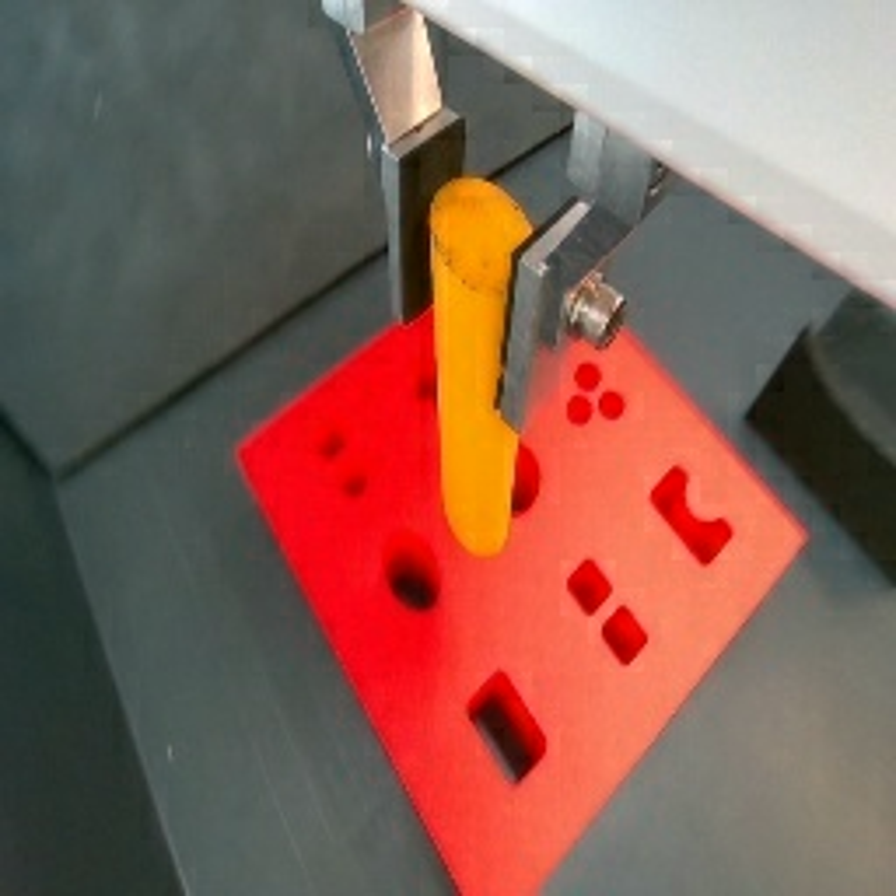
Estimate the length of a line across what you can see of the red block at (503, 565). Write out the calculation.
Physical size ≈ 22.7 cm
Opposite edges: (358, 693), (687, 404)
Size in pixels = √((687 - 358)² + (693 - 404)²) = 438 px
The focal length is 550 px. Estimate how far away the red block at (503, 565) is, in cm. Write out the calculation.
Depth = focal length × physical size / size in pixels = 550 × 22.7 / 438 = 28.5 cm
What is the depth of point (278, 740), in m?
0.305
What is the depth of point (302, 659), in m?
0.322
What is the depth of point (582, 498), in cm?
30.6
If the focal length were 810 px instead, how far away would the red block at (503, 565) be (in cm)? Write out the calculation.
Depth = focal length × physical size / size in pixels = 810 × 22.7 / 438 = 42.0 cm
